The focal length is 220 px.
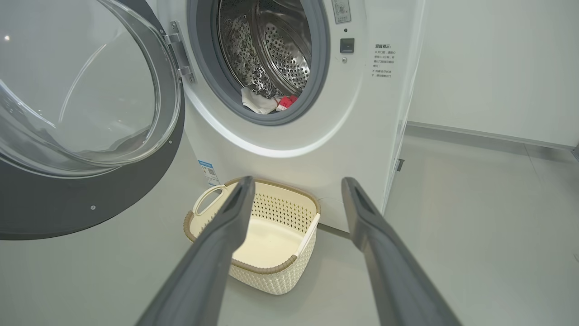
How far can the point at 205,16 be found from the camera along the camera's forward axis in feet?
1.338

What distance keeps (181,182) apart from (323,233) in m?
0.523

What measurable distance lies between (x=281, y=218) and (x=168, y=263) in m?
0.283

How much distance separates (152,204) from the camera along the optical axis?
2.274 ft

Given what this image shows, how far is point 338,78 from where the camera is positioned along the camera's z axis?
0.342 meters

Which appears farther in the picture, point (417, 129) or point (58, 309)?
point (417, 129)

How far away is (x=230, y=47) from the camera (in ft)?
1.590

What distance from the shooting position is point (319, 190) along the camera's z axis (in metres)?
0.479

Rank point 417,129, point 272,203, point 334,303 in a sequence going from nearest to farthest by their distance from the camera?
point 334,303 < point 272,203 < point 417,129

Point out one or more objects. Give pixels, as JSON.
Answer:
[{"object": "perforated steel drum", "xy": [280, 55]}]

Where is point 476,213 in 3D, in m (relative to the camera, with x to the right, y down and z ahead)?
(0.461, 0.127, 0.533)

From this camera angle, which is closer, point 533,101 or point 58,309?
point 58,309

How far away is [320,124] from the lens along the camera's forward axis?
40.0 centimetres

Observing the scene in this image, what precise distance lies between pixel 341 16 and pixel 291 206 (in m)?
0.376

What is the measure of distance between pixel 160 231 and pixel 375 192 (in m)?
0.558

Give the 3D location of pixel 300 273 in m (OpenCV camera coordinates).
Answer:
(0.023, 0.207, 0.415)

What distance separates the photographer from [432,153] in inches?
29.64

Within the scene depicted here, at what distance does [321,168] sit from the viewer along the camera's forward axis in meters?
0.440
